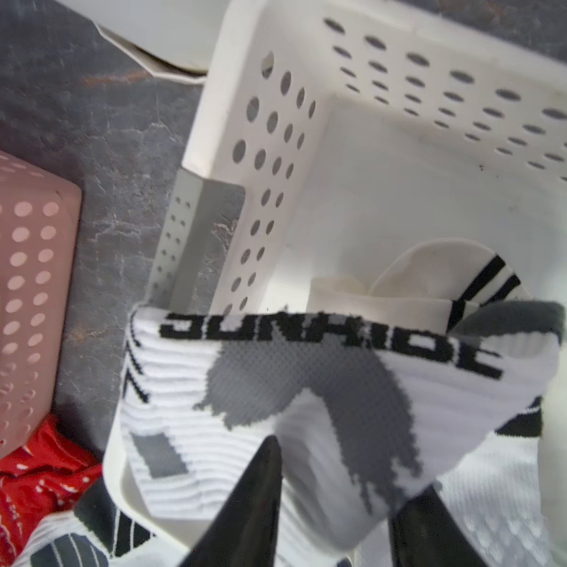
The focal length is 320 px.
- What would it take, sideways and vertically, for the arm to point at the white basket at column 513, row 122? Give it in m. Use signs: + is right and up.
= (+0.065, +0.083)
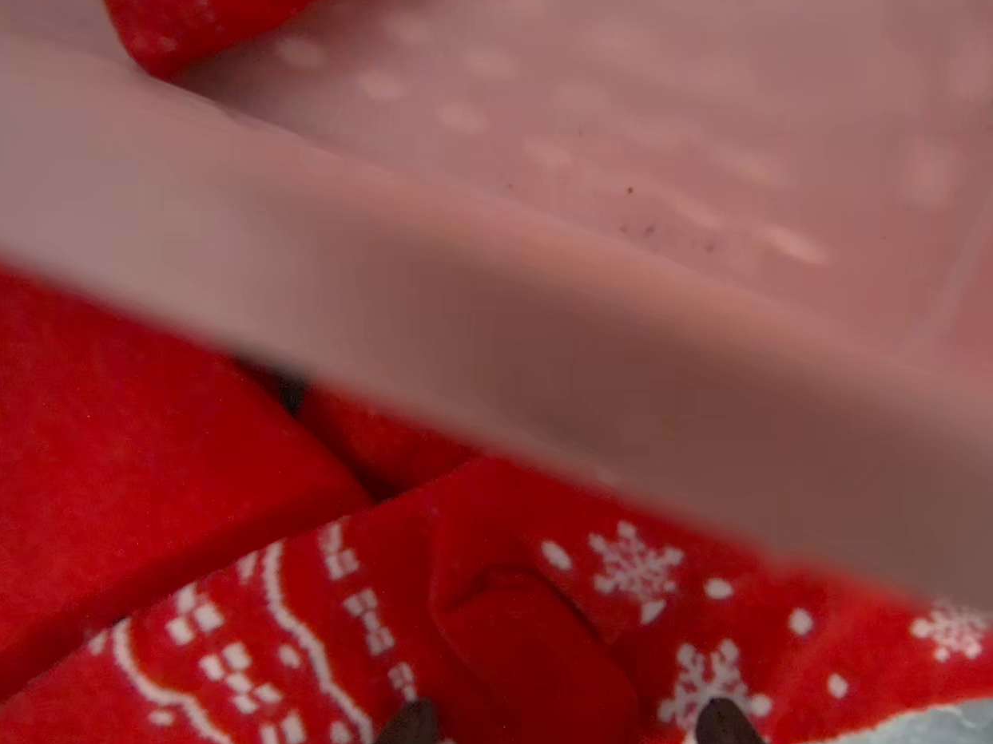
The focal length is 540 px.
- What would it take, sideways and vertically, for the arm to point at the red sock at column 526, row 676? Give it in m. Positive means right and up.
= (-0.005, +0.015)
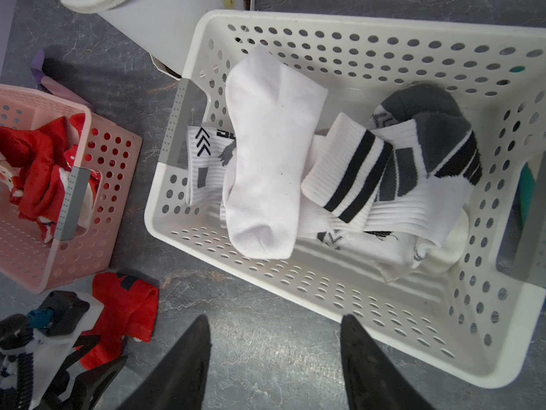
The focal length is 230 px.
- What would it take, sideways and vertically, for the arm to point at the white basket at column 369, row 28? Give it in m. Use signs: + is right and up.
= (+0.072, +0.118)
